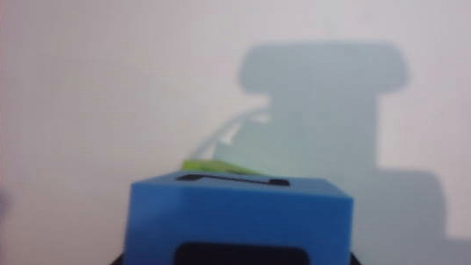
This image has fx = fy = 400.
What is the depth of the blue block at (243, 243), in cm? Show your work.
Real span: about 5.2 cm
Edges: (126, 243), (349, 243)
Apparent span = 349 - 126 = 223 px
Distance = focal length * real span / apparent span = 400 * 5.2 / 223 = 9.3 cm
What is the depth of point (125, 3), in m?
0.234
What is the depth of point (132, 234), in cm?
9.2
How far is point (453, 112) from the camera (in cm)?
19.7
